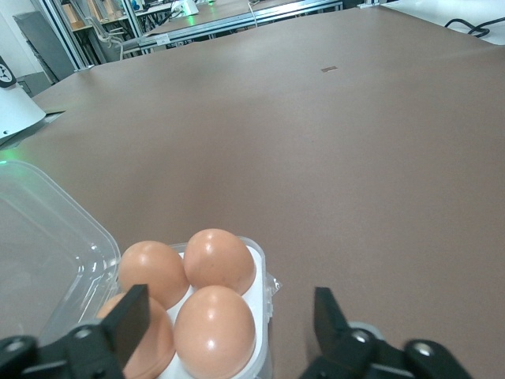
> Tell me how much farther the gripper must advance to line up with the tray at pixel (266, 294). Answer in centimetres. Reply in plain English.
Depth-wise, along the approach, the tray at pixel (266, 294) lies in front of the fingers by 1.3 centimeters.
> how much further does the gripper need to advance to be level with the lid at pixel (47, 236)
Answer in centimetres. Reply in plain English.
The approach-axis offset between the TCP and the lid at pixel (47, 236) is 3.6 centimeters.
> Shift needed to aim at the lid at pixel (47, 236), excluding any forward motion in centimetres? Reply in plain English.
You point straight at the lid at pixel (47, 236) after moving 12.2 centimeters to the left and 2.6 centimeters up.
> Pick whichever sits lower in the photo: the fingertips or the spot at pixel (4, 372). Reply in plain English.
In the photo, the spot at pixel (4, 372) appears lower than the fingertips.
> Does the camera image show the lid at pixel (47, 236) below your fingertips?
No.
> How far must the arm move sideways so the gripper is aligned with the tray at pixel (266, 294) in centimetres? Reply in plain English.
The lateral move that lines the hand up with the tray at pixel (266, 294) is 1.8 centimeters to the right.
